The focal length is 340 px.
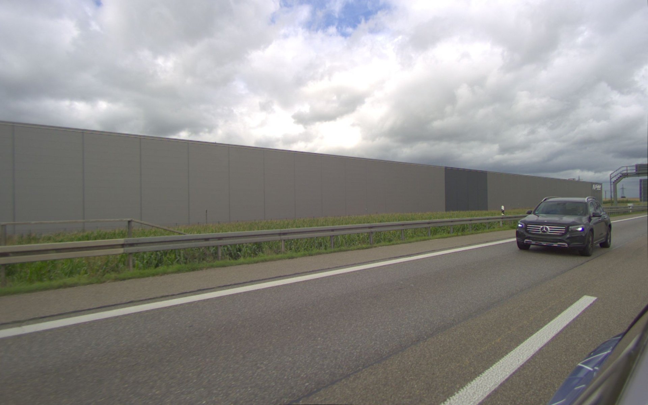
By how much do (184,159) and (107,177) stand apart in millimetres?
11716

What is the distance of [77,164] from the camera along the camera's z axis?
157 ft

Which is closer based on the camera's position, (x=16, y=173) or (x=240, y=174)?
(x=16, y=173)

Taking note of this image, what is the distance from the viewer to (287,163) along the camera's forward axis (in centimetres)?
7006

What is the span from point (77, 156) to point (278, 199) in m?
34.0

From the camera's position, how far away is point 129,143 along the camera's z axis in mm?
51930

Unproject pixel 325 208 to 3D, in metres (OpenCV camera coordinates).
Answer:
(1.25, 2.22, 76.34)

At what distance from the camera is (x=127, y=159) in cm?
5168

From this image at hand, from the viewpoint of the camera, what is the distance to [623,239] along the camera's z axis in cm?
1340

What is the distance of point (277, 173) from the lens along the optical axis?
68647 millimetres

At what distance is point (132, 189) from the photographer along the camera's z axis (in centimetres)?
5206

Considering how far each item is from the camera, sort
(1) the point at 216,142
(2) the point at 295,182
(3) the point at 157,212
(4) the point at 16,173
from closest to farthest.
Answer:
(4) the point at 16,173, (3) the point at 157,212, (1) the point at 216,142, (2) the point at 295,182

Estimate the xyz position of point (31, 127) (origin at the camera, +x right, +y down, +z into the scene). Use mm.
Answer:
(-38535, -9131, 44753)

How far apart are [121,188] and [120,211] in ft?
10.7

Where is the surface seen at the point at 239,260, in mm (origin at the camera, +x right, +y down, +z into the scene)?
(-3746, 2775, 15715)

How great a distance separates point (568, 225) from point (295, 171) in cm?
6338

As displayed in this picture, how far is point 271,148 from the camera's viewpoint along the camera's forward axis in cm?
6789

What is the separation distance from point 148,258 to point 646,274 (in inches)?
592

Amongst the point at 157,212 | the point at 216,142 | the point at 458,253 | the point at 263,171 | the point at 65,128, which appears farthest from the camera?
the point at 263,171

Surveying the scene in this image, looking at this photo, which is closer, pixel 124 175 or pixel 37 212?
pixel 37 212

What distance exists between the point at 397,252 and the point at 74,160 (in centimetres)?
5353

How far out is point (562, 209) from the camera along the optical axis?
11.7 metres

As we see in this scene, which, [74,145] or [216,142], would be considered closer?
[74,145]
